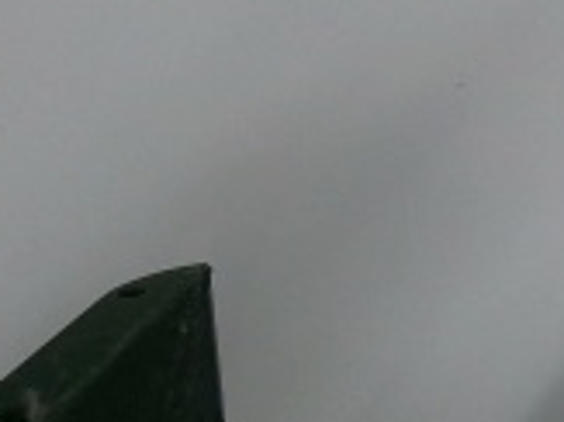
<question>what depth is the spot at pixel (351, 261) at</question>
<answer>5.9 in</answer>
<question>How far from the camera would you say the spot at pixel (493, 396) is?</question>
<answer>5.4 in</answer>
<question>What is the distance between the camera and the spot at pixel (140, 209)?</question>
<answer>6.1 in</answer>
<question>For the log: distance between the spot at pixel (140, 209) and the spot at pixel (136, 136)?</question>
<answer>0.6 in</answer>
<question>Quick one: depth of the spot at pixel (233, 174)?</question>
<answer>6.2 in</answer>
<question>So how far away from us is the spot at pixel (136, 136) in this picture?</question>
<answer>6.4 in</answer>
